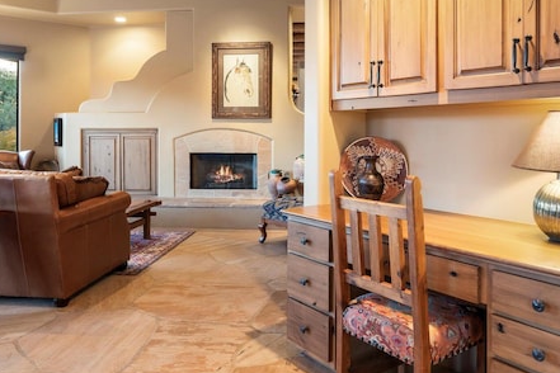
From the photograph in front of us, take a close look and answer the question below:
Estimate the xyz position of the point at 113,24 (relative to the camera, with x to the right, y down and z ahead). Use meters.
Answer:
(-2.71, -2.65, 6.99)

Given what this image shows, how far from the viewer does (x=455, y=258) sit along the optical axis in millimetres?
1557

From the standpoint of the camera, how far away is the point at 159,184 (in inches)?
245

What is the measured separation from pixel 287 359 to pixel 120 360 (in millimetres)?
884

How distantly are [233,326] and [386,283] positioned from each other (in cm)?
148

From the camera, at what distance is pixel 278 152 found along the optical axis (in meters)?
5.93

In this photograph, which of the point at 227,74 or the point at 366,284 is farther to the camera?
the point at 227,74

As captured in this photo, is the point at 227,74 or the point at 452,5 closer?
the point at 452,5

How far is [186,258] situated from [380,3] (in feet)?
10.2

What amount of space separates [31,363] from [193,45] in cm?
471

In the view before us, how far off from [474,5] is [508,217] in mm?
971

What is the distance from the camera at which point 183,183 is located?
615 centimetres

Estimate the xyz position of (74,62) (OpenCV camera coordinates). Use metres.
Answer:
(-3.35, -2.03, 7.05)

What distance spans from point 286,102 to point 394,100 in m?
3.89

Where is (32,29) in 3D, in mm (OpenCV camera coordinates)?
(-3845, -2448, 6715)

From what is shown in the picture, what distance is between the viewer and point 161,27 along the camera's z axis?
7.00 meters

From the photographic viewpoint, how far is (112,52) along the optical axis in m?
7.14

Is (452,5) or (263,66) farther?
(263,66)

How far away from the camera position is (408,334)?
1544mm

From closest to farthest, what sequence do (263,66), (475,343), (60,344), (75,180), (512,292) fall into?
(512,292), (475,343), (60,344), (75,180), (263,66)

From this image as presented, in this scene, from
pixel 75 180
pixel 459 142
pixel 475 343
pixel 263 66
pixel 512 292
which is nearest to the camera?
pixel 512 292

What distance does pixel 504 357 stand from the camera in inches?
56.9

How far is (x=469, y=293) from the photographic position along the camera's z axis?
152 cm
